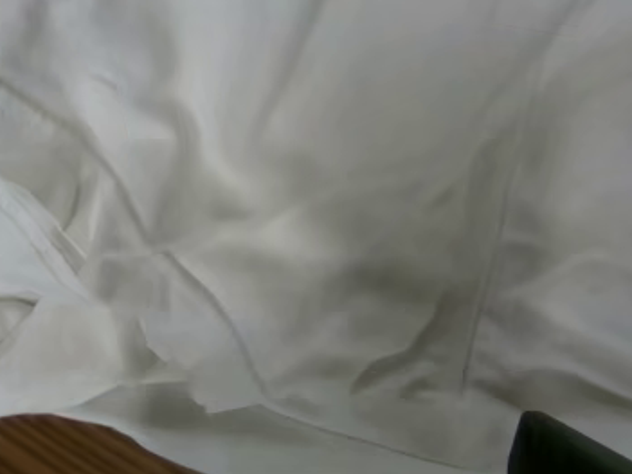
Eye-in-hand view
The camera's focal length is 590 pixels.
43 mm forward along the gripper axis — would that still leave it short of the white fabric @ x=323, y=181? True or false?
true
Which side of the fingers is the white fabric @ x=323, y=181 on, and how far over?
1 in right
